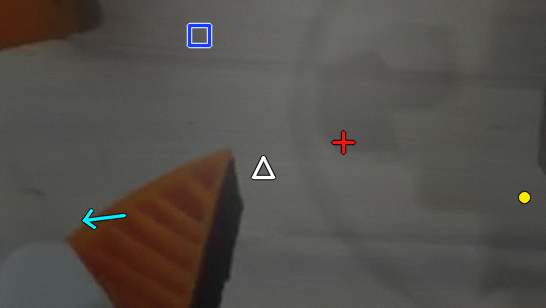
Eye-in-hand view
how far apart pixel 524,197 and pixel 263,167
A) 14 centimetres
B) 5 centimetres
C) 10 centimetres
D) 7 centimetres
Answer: A
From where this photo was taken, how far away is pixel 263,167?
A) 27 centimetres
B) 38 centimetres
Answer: B
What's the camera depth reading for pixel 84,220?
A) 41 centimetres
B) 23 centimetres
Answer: A
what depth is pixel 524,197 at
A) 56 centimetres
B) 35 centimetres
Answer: B
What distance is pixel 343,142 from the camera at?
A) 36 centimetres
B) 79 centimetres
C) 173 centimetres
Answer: A
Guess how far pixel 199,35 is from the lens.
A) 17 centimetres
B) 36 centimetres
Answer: B
